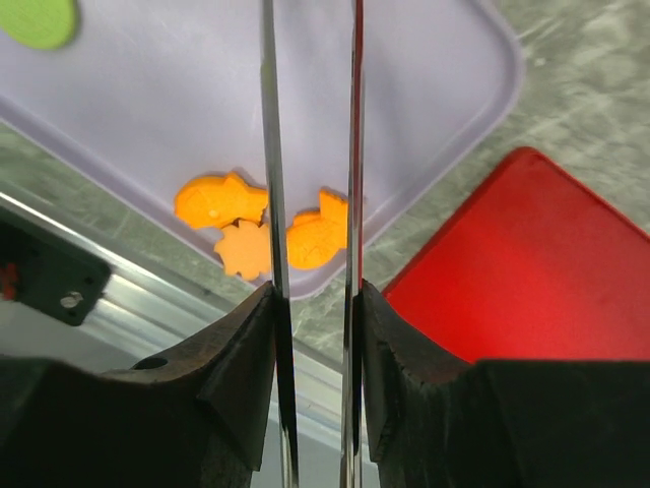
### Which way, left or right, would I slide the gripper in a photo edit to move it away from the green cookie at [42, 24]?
right

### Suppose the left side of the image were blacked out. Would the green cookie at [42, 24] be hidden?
yes

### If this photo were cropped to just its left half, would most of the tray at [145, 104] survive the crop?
yes

